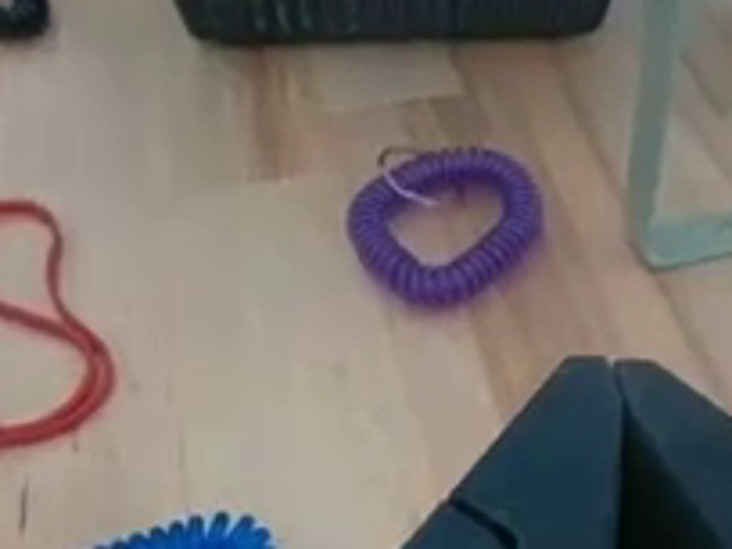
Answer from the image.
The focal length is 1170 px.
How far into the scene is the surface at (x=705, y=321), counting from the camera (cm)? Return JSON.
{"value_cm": 27.6}
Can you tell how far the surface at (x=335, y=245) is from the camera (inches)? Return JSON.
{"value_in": 11.9}
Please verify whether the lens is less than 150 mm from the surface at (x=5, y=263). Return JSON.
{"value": false}
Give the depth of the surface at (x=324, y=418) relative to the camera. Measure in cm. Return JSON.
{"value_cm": 26.4}
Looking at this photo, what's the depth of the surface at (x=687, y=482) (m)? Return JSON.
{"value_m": 0.077}
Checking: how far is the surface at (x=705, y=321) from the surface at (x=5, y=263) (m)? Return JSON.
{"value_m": 0.175}
